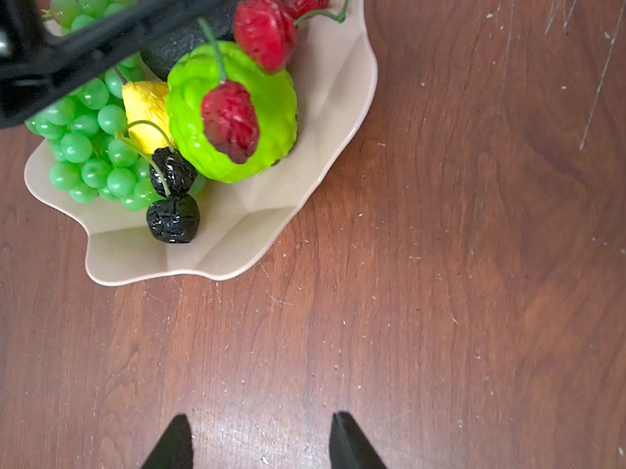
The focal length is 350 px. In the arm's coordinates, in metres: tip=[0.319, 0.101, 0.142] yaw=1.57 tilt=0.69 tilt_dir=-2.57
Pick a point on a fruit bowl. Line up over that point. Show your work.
Fruit bowl: at (248, 208)
Going straight down, the gripper lands at: (348, 339)
Error right in the picture ≈ -0.057 m
Error up in the picture ≈ 0.078 m
Picture right, in the arm's axes = (cos(yaw), sin(yaw)) = (cos(1.57), sin(1.57)) = (0.001, 1.000)
Picture up, in the arm's axes = (-sin(yaw), cos(yaw)) = (-1.000, 0.001)
Move = error right × picture right + error up × picture up = -0.057 × (0.001, 1.000) + 0.078 × (-1.000, 0.001) = (-0.078, -0.057) m
Target = tip + move = (0.319, 0.101) + (-0.078, -0.057) = (0.241, 0.044) m
Distance to move = √((-0.078)² + (-0.057)²) = 0.097 m
Lined up before the move (within 0.02 m)? 0.097 ≥ 0.02, so no
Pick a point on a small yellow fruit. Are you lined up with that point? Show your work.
Small yellow fruit: at (143, 95)
Going straight down, the gripper lands at: (348, 339)
Error right in the picture ≈ -0.112 m
Error up in the picture ≈ 0.144 m
Picture right, in the arm's axes = (cos(yaw), sin(yaw)) = (cos(1.57), sin(1.57)) = (0.001, 1.000)
Picture up, in the arm's axes = (-sin(yaw), cos(yaw)) = (-1.000, 0.001)
Move = error right × picture right + error up × picture up = -0.112 × (0.001, 1.000) + 0.144 × (-1.000, 0.001) = (-0.144, -0.112) m
Target = tip + move = (0.319, 0.101) + (-0.144, -0.112) = (0.175, -0.011) m
Distance to move = √((-0.144)² + (-0.112)²) = 0.182 m
Lined up (within 0.02 m)? 0.182 ≥ 0.02, so no
